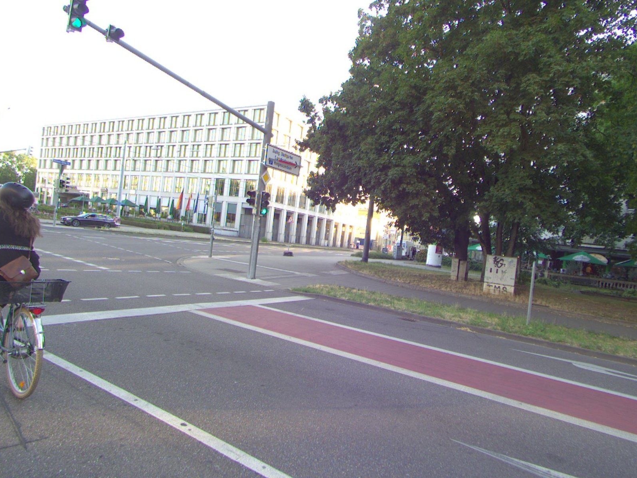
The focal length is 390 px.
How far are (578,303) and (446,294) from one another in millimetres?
4941

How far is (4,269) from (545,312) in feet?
49.5

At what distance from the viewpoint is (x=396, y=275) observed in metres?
20.4

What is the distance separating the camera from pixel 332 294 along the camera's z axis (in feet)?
41.4

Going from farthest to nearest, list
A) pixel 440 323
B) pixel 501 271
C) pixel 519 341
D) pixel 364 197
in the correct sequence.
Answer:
pixel 364 197
pixel 501 271
pixel 440 323
pixel 519 341

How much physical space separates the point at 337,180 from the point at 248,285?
7181 mm

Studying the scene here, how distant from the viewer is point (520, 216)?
12404mm

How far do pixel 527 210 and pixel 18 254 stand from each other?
1269cm

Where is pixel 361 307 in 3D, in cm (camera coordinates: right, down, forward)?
(123, 190, 1124)

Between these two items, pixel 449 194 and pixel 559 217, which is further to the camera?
pixel 449 194

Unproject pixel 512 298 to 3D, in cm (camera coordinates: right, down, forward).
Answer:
(753, 222, 1515)

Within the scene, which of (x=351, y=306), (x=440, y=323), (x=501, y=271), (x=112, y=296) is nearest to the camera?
(x=112, y=296)

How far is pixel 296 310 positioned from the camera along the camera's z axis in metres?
9.22

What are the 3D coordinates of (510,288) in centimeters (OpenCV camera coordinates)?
(759, 188, 1540)

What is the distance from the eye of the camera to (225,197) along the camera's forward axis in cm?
7289

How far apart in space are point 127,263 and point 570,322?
1543cm

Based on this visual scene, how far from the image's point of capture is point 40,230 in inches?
137

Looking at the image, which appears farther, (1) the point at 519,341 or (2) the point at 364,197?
(2) the point at 364,197

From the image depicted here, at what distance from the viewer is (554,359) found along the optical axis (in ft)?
24.4

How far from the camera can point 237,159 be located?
236 ft

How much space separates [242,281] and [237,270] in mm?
3437

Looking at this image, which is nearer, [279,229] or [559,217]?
[559,217]

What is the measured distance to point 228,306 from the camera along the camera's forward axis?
8.68 m
